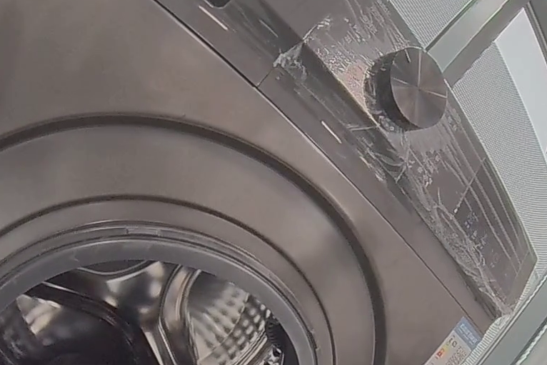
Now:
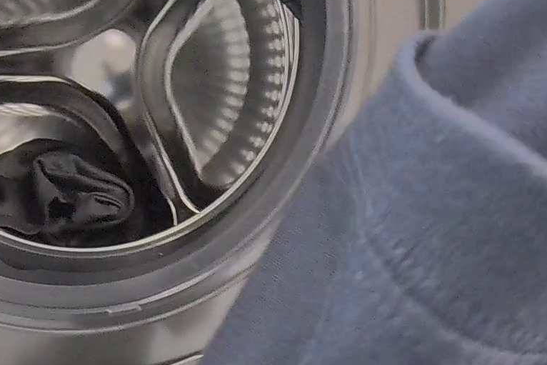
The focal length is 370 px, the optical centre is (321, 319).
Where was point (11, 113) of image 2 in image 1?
[51, 309]
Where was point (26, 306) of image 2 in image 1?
out of view
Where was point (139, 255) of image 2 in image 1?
out of view
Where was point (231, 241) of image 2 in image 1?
out of view
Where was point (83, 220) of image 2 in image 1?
out of view
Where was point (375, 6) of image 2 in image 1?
out of view
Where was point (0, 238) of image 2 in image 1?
out of view
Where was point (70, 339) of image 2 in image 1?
out of view
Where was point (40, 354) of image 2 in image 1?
out of view
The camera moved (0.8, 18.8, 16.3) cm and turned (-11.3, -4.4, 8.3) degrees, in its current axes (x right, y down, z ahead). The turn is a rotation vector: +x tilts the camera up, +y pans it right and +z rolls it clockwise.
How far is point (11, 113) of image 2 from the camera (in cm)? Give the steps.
Same point in image 1: (51, 309)
Lens distortion: too large to triangulate
Depth by eye ≈ 31.7 cm
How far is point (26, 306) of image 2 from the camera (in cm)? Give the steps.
Same point in image 1: out of view, so can't triangulate
Depth by eye ≈ 19.6 cm
